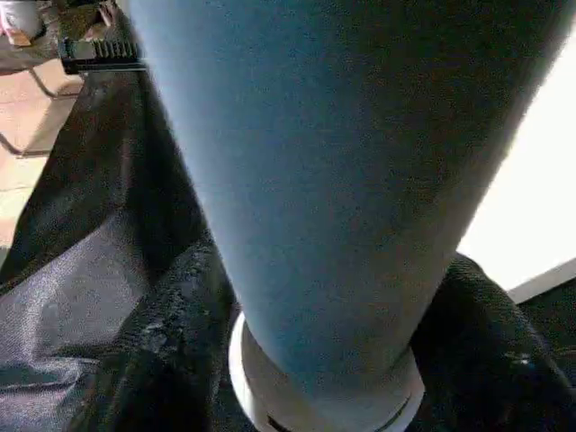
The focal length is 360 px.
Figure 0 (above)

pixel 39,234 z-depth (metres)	0.18
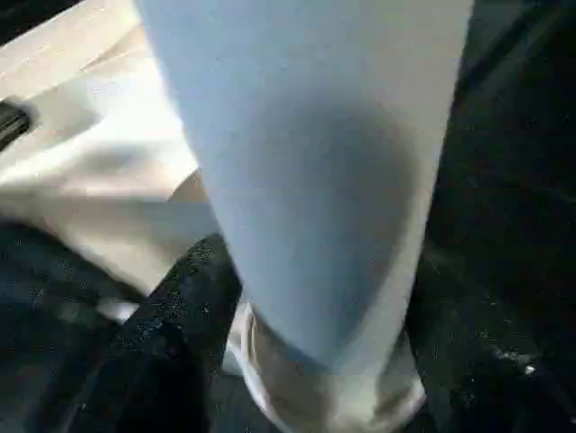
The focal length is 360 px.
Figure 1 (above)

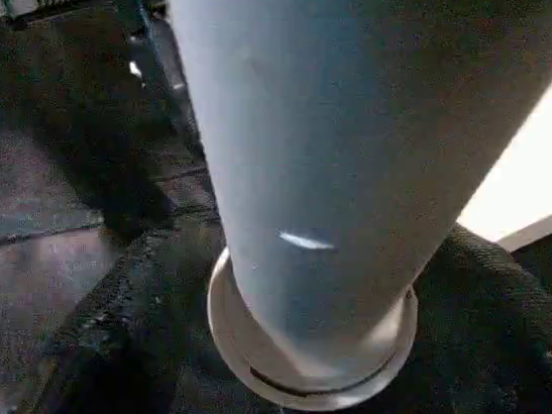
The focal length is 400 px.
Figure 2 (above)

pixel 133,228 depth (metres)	0.17
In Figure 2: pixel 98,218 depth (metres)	0.17
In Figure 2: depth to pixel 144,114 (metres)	0.20
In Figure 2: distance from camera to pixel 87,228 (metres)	0.17
